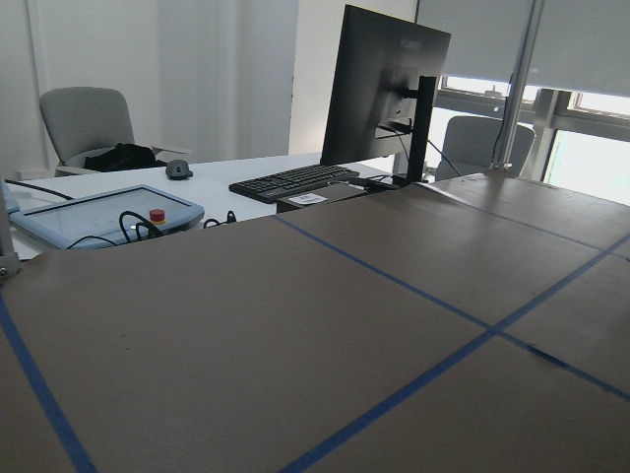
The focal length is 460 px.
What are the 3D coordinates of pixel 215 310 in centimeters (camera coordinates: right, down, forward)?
(-10.5, 7.6, 47.9)

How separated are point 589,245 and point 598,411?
467 mm

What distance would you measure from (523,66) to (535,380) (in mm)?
929

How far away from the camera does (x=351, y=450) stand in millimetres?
329

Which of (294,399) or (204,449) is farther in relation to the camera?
(294,399)

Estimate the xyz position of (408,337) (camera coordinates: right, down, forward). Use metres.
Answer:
(0.096, 0.102, 0.471)

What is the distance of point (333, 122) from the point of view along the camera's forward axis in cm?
92.0

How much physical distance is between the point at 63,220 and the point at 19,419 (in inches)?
22.67

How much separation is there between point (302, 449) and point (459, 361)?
19.1 centimetres

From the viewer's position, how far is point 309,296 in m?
0.527

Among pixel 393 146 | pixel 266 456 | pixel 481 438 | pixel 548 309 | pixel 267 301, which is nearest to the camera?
pixel 266 456

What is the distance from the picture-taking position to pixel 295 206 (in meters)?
0.893

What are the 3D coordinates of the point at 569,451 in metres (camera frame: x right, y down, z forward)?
(0.194, 0.163, 0.347)

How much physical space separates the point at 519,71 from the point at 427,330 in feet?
2.933

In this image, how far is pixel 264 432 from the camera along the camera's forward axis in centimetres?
33.7

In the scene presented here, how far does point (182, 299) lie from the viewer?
495 millimetres

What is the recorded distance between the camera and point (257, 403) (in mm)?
363

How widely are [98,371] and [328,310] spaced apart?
231mm

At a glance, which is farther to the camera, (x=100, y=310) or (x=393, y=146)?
(x=393, y=146)

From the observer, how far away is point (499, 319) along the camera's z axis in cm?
52.1

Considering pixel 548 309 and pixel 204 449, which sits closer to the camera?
pixel 204 449

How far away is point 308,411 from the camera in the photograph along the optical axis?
14.20 inches

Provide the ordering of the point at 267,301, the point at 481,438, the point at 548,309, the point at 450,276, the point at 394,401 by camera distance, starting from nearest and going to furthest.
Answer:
the point at 481,438, the point at 394,401, the point at 267,301, the point at 548,309, the point at 450,276
